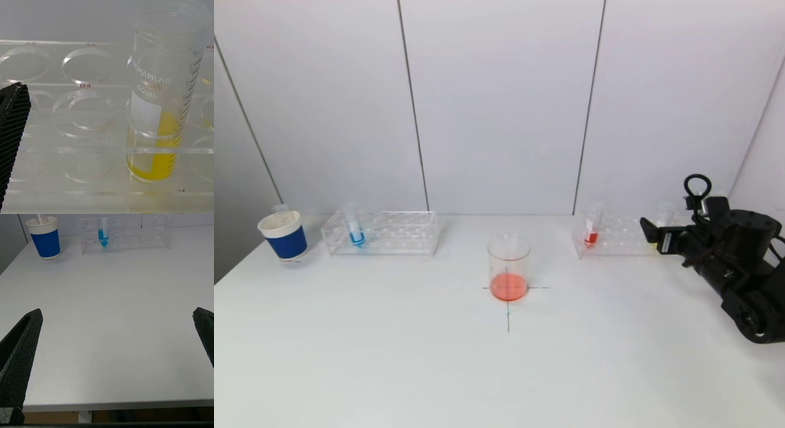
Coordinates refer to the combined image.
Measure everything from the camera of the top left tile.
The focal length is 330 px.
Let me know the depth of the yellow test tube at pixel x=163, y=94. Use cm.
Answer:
13.6 centimetres.
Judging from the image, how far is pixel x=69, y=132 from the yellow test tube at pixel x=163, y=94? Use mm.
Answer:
109 millimetres.
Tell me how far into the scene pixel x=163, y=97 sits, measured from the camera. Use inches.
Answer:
5.4 inches.
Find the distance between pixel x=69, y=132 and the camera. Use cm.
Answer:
23.1 centimetres.
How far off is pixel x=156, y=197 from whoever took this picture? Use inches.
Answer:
8.1 inches.
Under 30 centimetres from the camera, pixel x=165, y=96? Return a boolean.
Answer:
True
